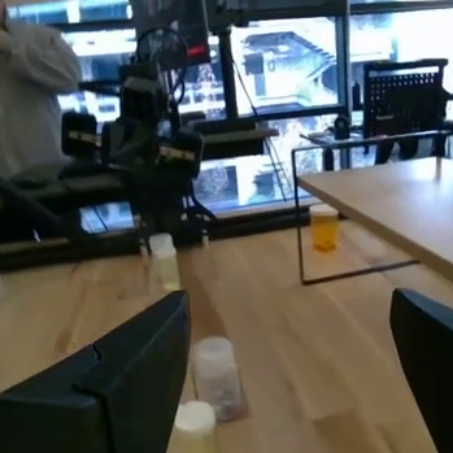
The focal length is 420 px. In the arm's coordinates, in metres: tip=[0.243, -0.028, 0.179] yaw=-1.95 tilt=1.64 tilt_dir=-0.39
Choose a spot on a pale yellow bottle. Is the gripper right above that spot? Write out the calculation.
Pale yellow bottle: pixel (195, 413)
Spot straight below the gripper: below the picture
Gap right in the picture ~ -0.062 m
Gap up in the picture ~ 0.121 m
Picture right, in the arm's axes = (cos(yaw), sin(yaw)) = (cos(-1.95), sin(-1.95)) = (-0.370, -0.929)
Picture up, in the arm's axes = (-sin(yaw), cos(yaw)) = (0.929, -0.370)
Move = gap right * picture right + gap up * picture up = -0.062 * (-0.370, -0.929) + 0.121 * (0.929, -0.370) = (0.135, 0.013) m
Target = tip + move = (0.243, -0.028) + (0.135, 0.013) = (0.378, -0.015) m
Length of the move = sqrt(0.135**2 + 0.013**2) = 0.136 m
Lined up (within 0.02 m)? 0.136 >= 0.02, so no
